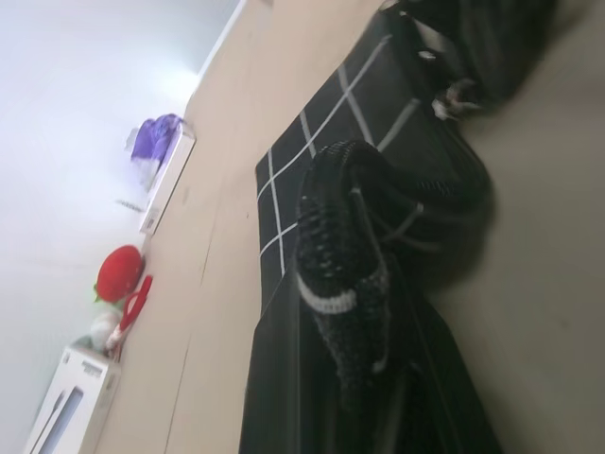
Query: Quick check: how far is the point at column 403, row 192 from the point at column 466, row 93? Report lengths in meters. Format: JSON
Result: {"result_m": 0.049}
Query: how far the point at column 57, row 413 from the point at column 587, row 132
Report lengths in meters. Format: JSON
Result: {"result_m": 0.577}
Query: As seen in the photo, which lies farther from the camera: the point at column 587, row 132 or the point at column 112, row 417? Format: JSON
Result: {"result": "point at column 112, row 417"}
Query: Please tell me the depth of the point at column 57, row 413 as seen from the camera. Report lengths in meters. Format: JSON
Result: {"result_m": 0.453}
